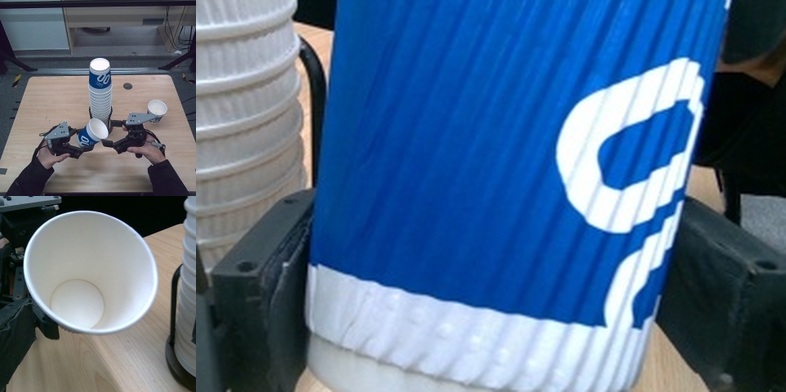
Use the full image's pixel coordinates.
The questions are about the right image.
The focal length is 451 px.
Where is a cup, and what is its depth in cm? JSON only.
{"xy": [493, 149], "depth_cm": 5.4}
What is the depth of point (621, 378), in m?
0.065
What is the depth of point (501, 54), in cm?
5.2
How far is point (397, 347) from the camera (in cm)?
6.1
